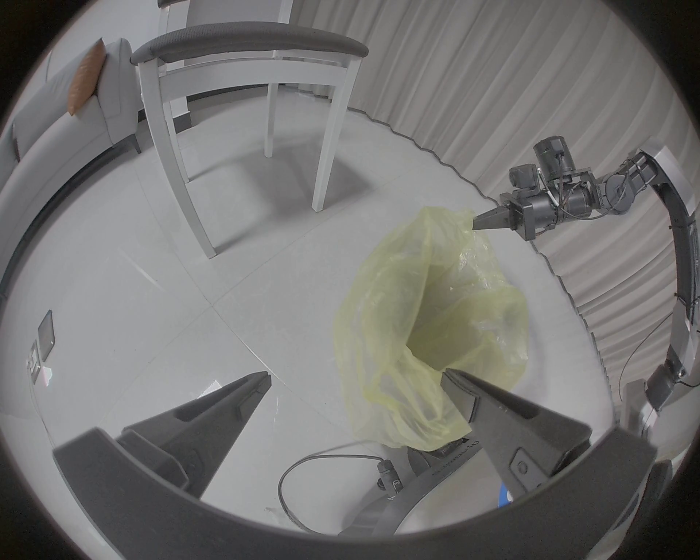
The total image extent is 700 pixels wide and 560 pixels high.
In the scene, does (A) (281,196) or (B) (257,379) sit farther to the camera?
(A) (281,196)

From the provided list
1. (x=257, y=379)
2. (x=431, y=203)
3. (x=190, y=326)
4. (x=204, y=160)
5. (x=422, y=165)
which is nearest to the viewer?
(x=257, y=379)

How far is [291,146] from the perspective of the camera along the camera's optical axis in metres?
0.716

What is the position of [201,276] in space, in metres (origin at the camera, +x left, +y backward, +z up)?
(0.357, -0.377, 0.011)

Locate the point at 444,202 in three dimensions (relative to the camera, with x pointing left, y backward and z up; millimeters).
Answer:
(-472, -833, 390)

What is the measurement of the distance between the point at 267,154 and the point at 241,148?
15.0 centimetres

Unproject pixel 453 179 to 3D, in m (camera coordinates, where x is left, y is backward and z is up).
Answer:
(-0.667, -1.026, 0.652)

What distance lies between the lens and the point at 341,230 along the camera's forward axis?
1.823 feet

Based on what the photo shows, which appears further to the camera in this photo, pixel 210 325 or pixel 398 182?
pixel 398 182

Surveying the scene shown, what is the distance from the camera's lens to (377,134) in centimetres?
103.7

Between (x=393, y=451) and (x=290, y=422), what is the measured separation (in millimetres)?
236

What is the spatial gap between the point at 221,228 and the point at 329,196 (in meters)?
0.359

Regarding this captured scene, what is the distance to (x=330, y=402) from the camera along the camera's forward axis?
343 millimetres

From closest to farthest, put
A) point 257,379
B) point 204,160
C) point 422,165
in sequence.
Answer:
point 257,379 → point 204,160 → point 422,165

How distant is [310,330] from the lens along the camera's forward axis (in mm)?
401

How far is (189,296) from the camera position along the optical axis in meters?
0.349

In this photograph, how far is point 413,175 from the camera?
867mm

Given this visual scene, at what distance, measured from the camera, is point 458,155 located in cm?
102.6

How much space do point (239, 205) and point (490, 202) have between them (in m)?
1.478

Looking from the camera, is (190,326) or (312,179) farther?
(312,179)

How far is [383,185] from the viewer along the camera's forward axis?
0.737 meters

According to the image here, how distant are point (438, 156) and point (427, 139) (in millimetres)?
142

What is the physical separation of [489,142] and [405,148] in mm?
542
